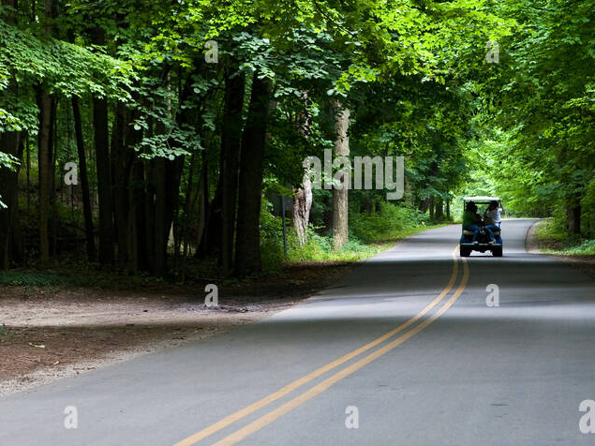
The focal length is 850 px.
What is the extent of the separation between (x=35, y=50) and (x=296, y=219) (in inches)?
835

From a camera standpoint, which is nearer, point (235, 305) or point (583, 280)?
point (235, 305)

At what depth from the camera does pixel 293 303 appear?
1992cm

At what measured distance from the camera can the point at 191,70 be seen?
75.3ft

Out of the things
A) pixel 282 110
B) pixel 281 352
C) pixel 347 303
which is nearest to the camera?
pixel 281 352

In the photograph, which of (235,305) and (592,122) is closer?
(235,305)

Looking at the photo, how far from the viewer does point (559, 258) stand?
37.0 meters

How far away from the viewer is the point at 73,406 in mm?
8397

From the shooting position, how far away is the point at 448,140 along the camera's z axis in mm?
32017

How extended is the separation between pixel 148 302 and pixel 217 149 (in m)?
13.6

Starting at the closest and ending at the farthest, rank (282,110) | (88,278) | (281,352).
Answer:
(281,352) → (88,278) → (282,110)

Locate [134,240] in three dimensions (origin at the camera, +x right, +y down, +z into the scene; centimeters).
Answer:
(-484, 52, 2575)

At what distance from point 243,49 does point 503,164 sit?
45011mm

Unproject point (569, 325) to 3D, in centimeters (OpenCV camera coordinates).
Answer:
(444, 168, 1364)

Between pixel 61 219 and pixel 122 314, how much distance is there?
19500 mm

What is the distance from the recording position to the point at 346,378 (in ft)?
30.9

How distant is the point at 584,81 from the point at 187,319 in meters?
12.3

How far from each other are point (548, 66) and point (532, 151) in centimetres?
1584

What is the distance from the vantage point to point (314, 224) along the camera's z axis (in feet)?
170

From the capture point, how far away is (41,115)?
23.9 meters

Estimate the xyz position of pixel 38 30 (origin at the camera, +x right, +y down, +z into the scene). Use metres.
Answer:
(-5.86, -4.38, 19.73)

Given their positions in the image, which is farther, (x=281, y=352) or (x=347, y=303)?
(x=347, y=303)

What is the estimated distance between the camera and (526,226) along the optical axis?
2979 inches
